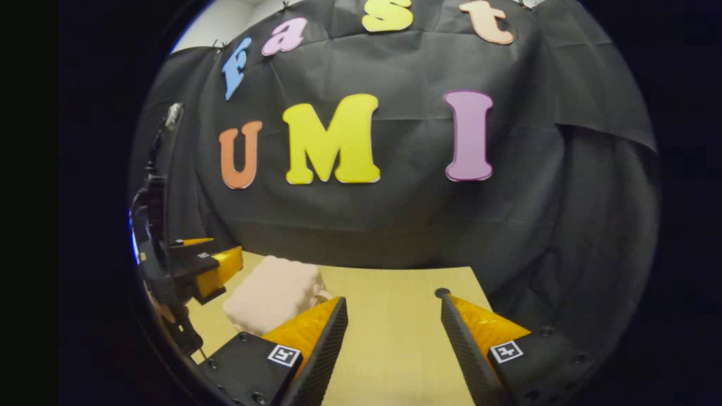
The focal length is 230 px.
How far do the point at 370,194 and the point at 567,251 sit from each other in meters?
0.88

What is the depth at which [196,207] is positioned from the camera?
1.05 metres

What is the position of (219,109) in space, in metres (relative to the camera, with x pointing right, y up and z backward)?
(-0.701, 0.522, -0.874)

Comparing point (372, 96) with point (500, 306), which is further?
point (500, 306)

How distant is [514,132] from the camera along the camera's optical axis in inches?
25.57

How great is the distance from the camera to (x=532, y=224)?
70.6 centimetres

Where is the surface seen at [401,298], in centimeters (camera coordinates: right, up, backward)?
(12.5, -34.5, -67.2)

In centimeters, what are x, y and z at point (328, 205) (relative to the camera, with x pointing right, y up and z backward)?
(-11.3, -0.6, -80.7)

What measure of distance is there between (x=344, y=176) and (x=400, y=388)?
2.353 feet

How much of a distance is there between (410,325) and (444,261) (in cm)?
35.0

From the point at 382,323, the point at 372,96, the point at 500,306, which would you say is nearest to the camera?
the point at 382,323

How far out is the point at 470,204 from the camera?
2.386 ft

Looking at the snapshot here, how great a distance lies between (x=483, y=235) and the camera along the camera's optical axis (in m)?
0.75

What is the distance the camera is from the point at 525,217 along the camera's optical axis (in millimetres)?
705

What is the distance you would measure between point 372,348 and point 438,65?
991 millimetres

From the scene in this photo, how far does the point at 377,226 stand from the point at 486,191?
0.41 meters

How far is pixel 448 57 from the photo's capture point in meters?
0.61

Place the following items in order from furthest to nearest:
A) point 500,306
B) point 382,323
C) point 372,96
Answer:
point 500,306 → point 372,96 → point 382,323

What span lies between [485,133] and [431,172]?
0.794 feet

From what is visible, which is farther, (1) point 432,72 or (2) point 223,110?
(2) point 223,110

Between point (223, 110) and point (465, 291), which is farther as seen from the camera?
point (223, 110)

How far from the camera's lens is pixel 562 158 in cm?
63.3

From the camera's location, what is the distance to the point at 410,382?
346 mm
